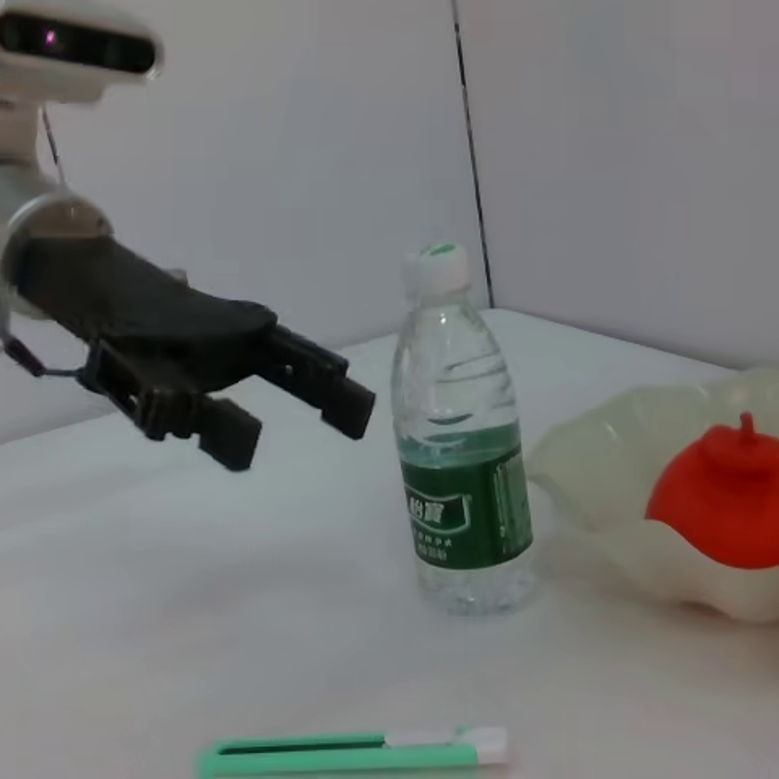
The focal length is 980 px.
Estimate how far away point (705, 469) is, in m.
0.443
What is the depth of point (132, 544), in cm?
63.2
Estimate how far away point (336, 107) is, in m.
0.958
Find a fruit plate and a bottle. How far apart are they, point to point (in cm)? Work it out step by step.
Fruit plate: at (599, 463), depth ≈ 53.4 cm
Bottle: at (455, 413), depth ≈ 44.5 cm
Offset in the image plane ≈ 9.4 cm
Depth offset = 53.4 − 44.5 = 8.9 cm
Straight-line distance = √(offset in the image plane² + depth offset²) = √(9.4² + 8.9²) = 12.9 cm
